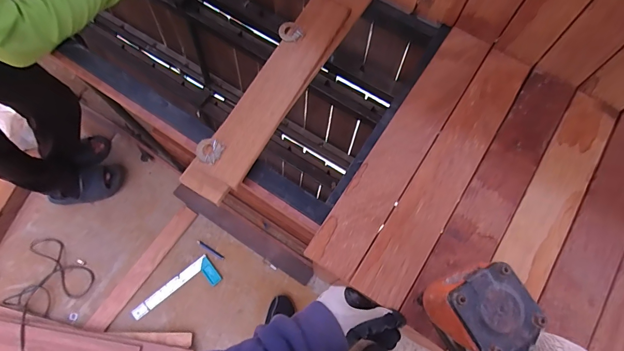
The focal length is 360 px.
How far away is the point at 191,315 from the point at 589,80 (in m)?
1.22

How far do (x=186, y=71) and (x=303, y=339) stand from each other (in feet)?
3.46

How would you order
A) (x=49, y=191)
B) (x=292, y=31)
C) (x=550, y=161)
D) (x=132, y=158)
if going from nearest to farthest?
(x=550, y=161) → (x=292, y=31) → (x=49, y=191) → (x=132, y=158)

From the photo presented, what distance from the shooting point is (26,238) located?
1.28 metres

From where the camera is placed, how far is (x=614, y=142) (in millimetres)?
504

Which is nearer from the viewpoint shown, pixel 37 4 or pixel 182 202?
pixel 37 4

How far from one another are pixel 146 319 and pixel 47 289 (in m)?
0.35

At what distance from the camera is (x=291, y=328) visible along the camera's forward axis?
0.38 m

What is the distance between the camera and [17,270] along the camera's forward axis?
1250 millimetres

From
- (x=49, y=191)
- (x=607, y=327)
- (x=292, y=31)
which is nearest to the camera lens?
(x=607, y=327)

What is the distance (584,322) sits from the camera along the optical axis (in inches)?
16.78

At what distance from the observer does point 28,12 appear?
53.1cm

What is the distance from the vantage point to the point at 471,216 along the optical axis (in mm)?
469

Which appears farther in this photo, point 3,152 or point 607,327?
point 3,152

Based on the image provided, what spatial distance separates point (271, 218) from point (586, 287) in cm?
98.7

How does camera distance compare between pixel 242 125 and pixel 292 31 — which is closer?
pixel 242 125

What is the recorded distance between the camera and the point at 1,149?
999mm

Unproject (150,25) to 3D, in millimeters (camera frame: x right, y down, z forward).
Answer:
(-538, -500, 1201)

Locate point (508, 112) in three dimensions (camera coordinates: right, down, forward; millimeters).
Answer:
(284, -92, 521)

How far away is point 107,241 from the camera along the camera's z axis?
1.31 m

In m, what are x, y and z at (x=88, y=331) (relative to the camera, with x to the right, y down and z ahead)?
(-0.753, 0.523, 1.214)

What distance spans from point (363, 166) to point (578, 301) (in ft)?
1.00

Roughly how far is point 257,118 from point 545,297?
0.43 metres
